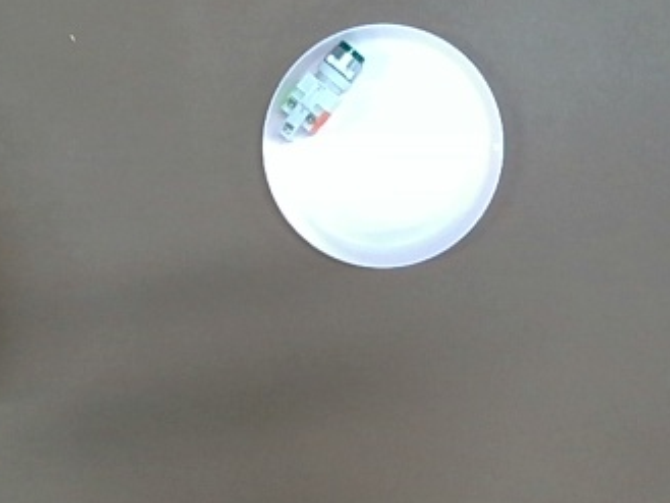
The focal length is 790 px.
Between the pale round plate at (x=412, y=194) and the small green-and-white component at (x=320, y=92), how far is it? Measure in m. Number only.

0.107

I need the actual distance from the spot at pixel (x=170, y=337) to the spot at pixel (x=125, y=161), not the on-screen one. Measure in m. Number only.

0.147

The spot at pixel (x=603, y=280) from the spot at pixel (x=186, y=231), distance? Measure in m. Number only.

0.337

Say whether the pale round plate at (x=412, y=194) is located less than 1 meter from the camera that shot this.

yes

